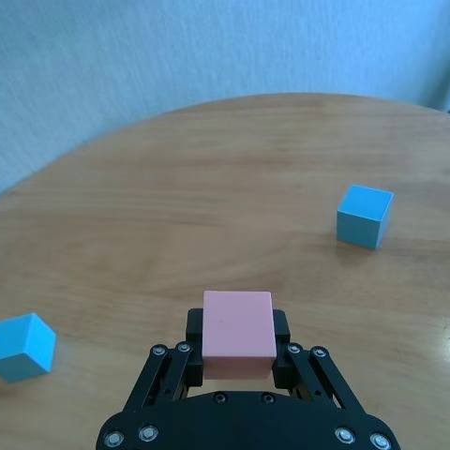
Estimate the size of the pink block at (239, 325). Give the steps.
Real span ≈ 3.6 cm
Edges: (239, 292), (239, 378)
Span in pixels = 378 − 292 = 86 px
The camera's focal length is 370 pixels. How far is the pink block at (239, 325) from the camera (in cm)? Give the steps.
Depth = focal length × real span / span in pixels = 370 × 3.6 / 86 = 15.5 cm
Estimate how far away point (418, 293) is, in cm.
23.3
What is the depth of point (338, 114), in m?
0.395
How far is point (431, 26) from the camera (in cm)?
108.5
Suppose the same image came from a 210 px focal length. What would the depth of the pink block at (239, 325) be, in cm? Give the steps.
Depth = focal length × real span / span in pixels = 210 × 3.6 / 86 = 8.8 cm
